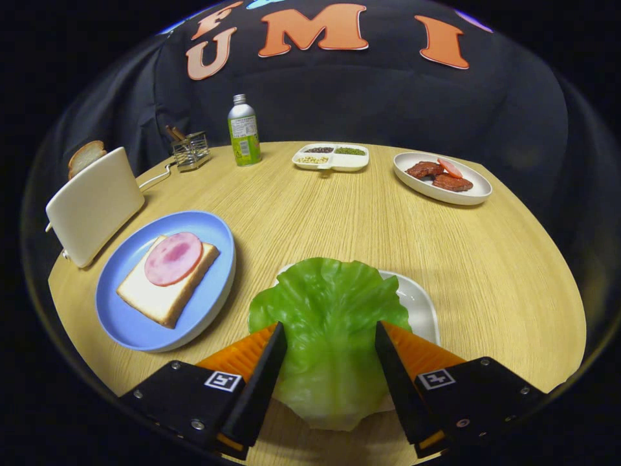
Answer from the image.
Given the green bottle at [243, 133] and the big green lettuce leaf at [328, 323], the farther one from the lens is the green bottle.
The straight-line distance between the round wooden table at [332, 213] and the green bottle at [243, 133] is 12 inches.
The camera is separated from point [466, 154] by 20 inches.
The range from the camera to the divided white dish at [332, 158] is 16 inches.
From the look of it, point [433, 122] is 19 inches from the camera.
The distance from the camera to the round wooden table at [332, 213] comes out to 11 inches.
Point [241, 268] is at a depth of 8 inches.
